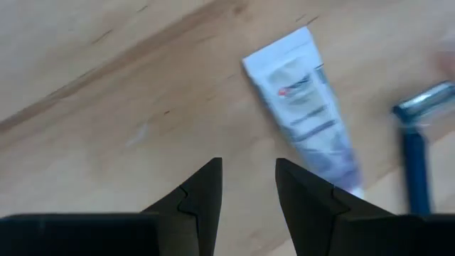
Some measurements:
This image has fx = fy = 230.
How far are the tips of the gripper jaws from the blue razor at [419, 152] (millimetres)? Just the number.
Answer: 109
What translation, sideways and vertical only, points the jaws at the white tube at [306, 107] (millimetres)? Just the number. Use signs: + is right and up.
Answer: [+27, +28]
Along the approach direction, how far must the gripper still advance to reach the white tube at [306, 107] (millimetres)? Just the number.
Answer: 13
